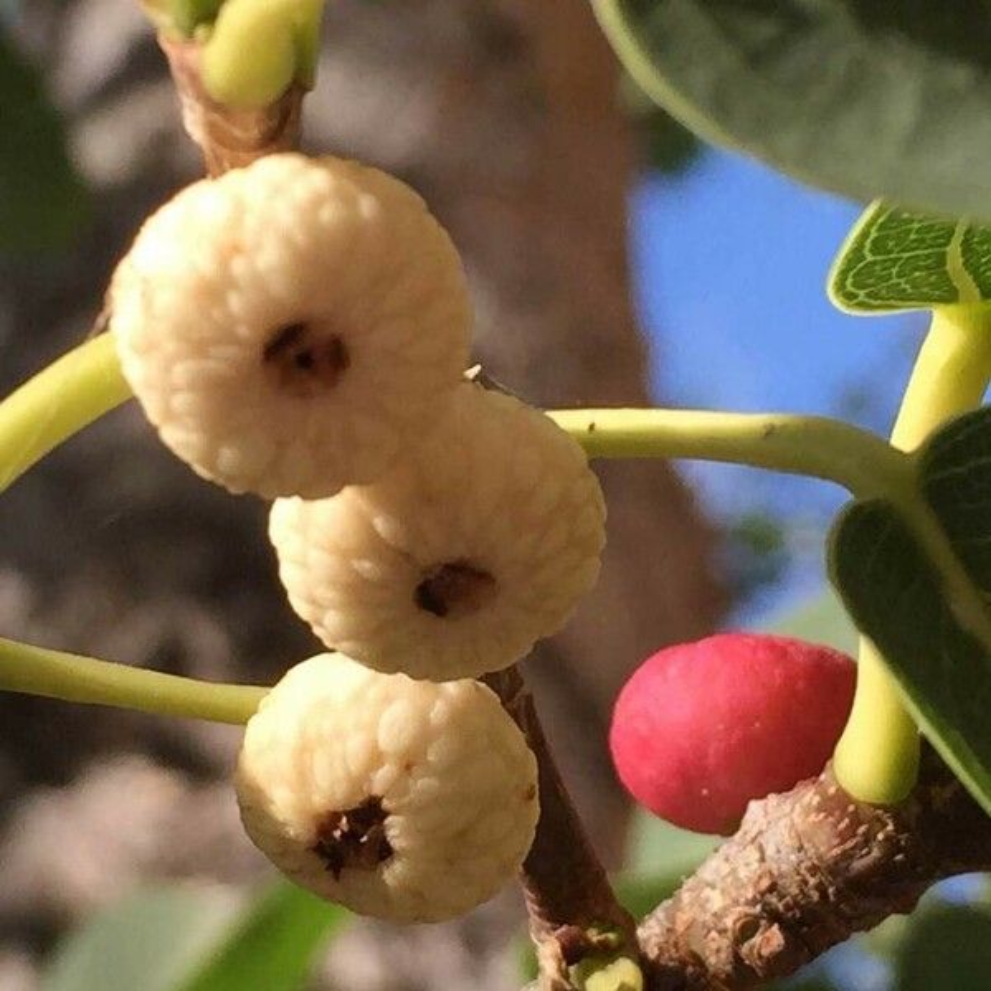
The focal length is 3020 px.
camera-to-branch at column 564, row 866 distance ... 4.4 in
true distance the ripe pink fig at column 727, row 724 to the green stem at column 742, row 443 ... 0.7 in
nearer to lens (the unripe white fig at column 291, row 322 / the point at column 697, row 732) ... The unripe white fig at column 291, row 322
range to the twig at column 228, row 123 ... 3.6 in
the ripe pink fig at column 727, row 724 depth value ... 4.6 in
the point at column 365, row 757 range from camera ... 3.9 in
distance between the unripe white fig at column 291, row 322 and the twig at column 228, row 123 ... 0.3 in
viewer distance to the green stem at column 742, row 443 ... 4.1 in
